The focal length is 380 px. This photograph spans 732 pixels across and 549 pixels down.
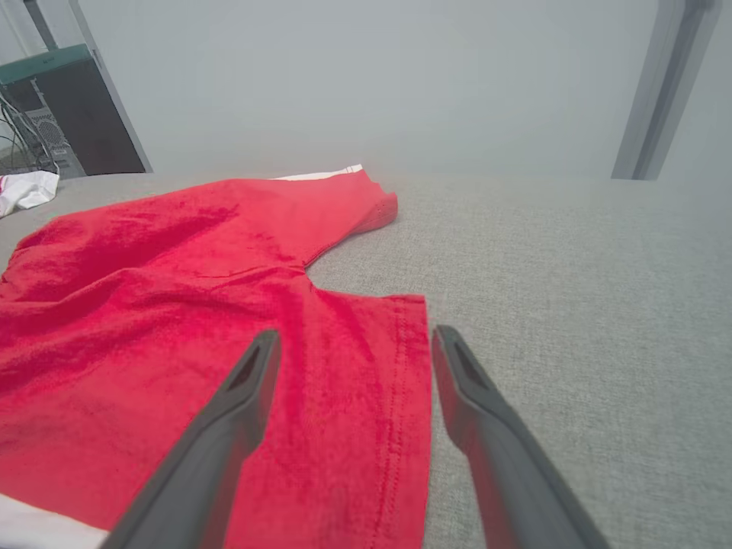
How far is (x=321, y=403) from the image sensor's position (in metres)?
0.167

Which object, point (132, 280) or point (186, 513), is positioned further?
point (132, 280)

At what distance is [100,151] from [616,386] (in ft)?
5.894

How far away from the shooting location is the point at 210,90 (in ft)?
2.361

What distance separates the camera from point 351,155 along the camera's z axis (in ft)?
2.342

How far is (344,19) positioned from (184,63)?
322 millimetres

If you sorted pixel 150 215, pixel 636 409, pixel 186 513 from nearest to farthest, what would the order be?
pixel 186 513
pixel 636 409
pixel 150 215

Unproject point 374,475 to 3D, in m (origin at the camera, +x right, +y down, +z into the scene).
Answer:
(0.003, 0.080, 0.144)

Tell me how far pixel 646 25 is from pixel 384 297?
553 millimetres

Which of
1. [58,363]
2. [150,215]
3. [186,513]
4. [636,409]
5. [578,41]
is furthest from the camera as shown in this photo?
[578,41]

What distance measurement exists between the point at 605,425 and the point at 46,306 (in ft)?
0.985

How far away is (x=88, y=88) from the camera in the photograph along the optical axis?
4.587ft

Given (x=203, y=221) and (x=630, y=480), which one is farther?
(x=203, y=221)

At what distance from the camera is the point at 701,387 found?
165 millimetres

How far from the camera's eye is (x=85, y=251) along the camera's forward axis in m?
0.249

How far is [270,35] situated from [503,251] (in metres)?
0.585

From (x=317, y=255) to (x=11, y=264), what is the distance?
20.5cm

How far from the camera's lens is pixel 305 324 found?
201mm

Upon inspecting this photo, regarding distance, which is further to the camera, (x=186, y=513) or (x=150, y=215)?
(x=150, y=215)

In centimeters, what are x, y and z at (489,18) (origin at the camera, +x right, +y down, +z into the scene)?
(16.8, -34.7, 54.1)

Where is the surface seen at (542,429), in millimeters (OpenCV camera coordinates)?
(74, 65, 156)

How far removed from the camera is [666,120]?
547 millimetres

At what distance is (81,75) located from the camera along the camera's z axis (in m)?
1.367
